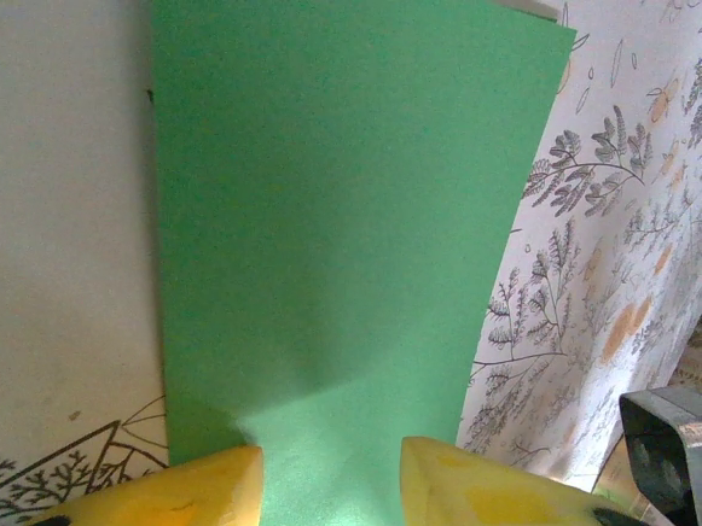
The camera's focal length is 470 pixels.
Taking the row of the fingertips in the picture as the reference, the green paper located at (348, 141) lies above it.
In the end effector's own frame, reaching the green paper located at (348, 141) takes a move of 0.3 cm right, 6.0 cm up and 1.2 cm forward.
